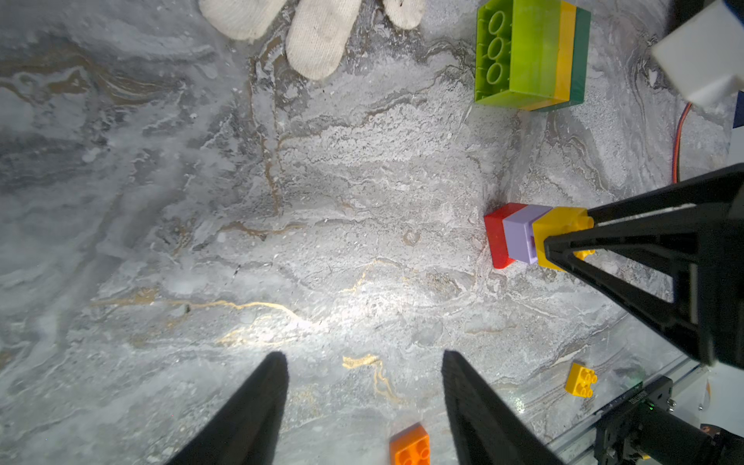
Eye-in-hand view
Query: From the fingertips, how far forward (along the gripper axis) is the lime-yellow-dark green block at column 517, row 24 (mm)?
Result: I'd say 151 millimetres.
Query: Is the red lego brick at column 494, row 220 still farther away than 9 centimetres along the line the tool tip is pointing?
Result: yes
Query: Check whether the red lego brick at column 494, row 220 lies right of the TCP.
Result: yes
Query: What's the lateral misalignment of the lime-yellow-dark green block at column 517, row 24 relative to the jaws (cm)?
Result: Should be 10.3 centimetres right.
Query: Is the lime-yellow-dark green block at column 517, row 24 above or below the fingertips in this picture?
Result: The lime-yellow-dark green block at column 517, row 24 appears above the fingertips in the picture.
